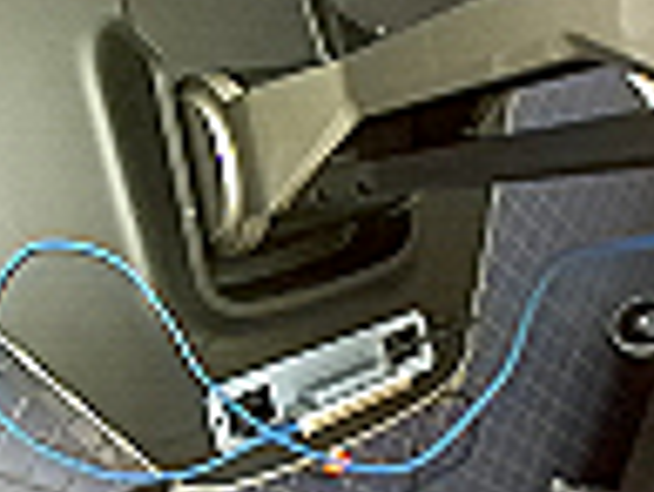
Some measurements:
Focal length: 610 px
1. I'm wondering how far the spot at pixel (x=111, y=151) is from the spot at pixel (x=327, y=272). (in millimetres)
It's about 197 mm.
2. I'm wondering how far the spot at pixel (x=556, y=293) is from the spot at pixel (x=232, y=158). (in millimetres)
It's about 1011 mm.
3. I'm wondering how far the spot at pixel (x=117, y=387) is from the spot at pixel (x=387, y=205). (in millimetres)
It's about 240 mm.
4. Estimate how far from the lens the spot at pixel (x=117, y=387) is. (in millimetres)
It's 396 mm away.
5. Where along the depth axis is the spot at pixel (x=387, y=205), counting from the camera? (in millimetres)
It's about 474 mm away.
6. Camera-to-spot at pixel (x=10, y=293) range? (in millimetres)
I'd estimate 362 mm.
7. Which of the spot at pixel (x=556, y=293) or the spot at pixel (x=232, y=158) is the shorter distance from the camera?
Going with the spot at pixel (x=232, y=158).
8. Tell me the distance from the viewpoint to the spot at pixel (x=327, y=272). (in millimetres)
501 mm, roughly.
